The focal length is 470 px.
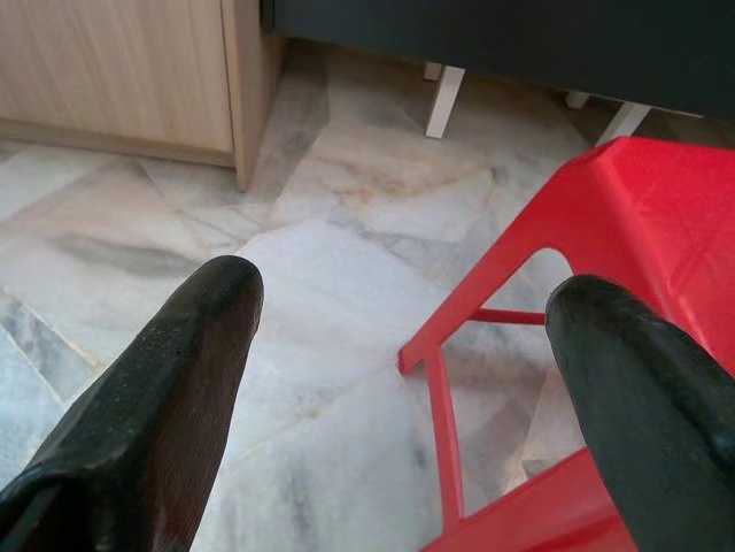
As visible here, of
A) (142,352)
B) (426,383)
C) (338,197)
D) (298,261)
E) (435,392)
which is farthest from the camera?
(338,197)

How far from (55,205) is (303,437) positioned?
1.854 feet

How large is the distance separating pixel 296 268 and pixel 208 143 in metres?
0.25

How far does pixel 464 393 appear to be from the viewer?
69.6cm

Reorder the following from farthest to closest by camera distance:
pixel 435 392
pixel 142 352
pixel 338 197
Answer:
pixel 338 197 → pixel 435 392 → pixel 142 352

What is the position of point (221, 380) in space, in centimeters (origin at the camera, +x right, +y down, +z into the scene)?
(-2.5, 1.8, 7.9)

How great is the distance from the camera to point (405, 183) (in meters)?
0.94

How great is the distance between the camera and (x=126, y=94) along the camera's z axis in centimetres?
70.0

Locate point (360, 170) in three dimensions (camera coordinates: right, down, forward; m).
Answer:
(-0.023, -0.208, 0.939)

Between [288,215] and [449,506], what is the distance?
542mm

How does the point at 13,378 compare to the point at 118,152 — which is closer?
the point at 13,378

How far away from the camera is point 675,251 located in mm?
294

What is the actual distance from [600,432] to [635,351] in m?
0.02

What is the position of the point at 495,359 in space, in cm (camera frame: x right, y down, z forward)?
(19.7, 13.5, 74.0)

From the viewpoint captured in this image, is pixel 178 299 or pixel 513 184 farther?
pixel 513 184

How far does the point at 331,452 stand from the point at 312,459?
25 millimetres

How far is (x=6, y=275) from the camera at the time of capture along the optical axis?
0.68 metres

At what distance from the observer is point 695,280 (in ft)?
0.92

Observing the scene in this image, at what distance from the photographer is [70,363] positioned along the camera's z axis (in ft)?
2.03

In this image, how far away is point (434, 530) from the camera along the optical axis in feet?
1.89

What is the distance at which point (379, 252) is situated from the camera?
0.82 meters

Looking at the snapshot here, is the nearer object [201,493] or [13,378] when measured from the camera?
[201,493]

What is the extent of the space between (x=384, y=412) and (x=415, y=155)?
0.57m
